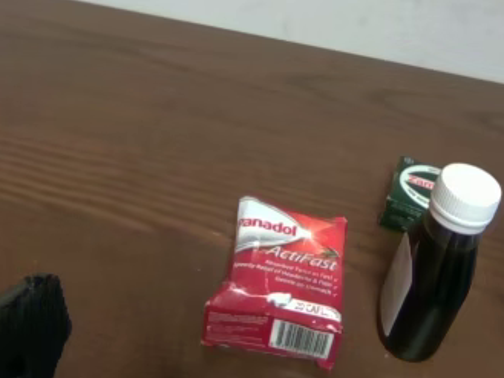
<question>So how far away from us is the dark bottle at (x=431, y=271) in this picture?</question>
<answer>24.0 cm</answer>
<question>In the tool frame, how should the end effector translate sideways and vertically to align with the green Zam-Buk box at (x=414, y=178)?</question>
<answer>right: 9.2 cm, down: 13.1 cm</answer>
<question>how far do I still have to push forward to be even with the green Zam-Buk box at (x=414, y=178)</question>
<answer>24.6 cm</answer>
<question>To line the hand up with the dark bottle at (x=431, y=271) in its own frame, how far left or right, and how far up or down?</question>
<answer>right: 6.8 cm, down: 9.9 cm</answer>
